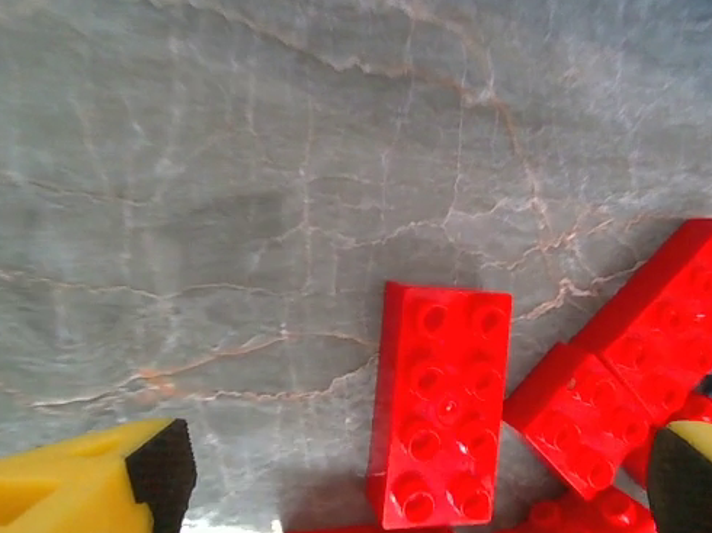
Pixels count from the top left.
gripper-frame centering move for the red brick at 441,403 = 0.2 in right, 1.3 in down
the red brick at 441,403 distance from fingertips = 2.3 in
